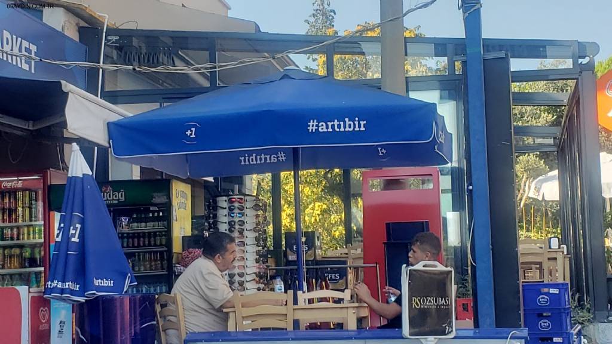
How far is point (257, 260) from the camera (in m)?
9.977
